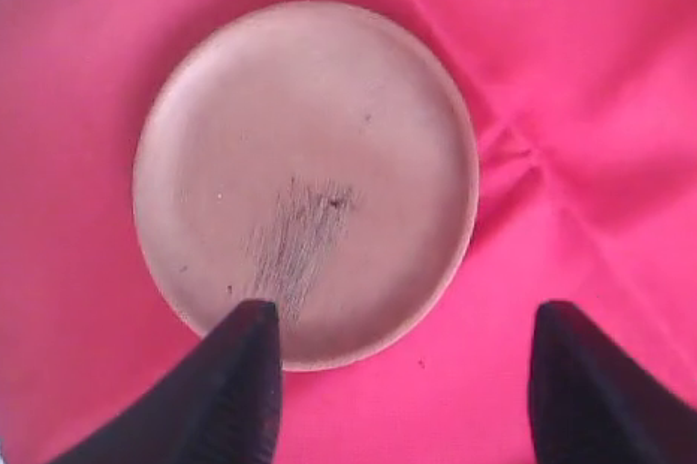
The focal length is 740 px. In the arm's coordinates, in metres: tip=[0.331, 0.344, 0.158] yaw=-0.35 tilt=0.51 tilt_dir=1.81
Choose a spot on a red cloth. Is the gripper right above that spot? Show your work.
Red cloth: at (669, 77)
Going straight down, the gripper lands at: (526, 264)
Offset right in the image ≈ 0.051 m
Offset up in the image ≈ 0.072 m
Image right, in the arm's axes = (cos(yaw), sin(yaw)) = (cos(-0.35), sin(-0.35)) = (0.939, -0.343)
Image up, in the arm's axes = (-sin(yaw), cos(yaw)) = (0.343, 0.939)
Move = offset right * image right + offset up * image up = 0.051 * (0.939, -0.343) + 0.072 * (0.343, 0.939) = (0.073, 0.050) m
Goal = tip + move = (0.331, 0.344) + (0.073, 0.050) = (0.404, 0.394) m
Distance to move = sqrt(0.073^2 + 0.050^2) = 0.088 m
Lined up (within 0.02 m)? 0.088 >= 0.02, so no
